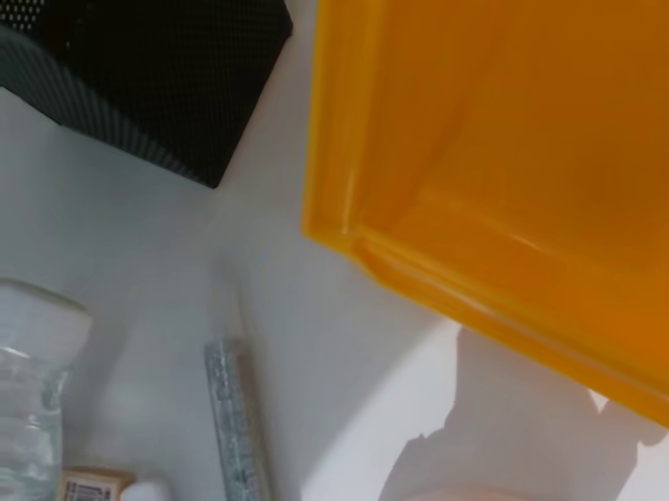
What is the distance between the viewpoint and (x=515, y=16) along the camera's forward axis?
22.1 cm

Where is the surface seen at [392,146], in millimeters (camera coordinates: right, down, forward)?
(14, -28, 168)

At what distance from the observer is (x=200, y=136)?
209 millimetres

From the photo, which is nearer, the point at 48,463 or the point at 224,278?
the point at 48,463

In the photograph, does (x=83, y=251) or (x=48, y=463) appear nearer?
(x=48, y=463)

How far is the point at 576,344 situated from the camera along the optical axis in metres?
0.147

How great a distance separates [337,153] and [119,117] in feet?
0.215

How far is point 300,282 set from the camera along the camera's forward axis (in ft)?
0.736

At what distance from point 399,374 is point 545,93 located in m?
0.108

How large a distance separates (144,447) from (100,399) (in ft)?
0.078

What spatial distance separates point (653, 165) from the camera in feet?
0.686

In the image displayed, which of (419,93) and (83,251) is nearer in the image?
(419,93)

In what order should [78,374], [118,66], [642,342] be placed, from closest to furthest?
1. [118,66]
2. [642,342]
3. [78,374]

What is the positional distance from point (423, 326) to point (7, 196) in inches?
6.56

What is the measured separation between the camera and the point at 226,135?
0.745ft

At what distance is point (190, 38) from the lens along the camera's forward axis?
181mm

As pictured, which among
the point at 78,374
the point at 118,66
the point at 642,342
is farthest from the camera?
the point at 78,374

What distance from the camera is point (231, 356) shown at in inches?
8.58

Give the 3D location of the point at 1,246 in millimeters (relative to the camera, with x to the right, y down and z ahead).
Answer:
(-129, -2, 243)

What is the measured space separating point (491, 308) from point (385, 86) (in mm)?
58

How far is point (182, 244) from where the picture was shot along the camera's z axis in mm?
233

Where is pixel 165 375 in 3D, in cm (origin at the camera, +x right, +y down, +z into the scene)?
(-6.2, 4.4, 22.4)
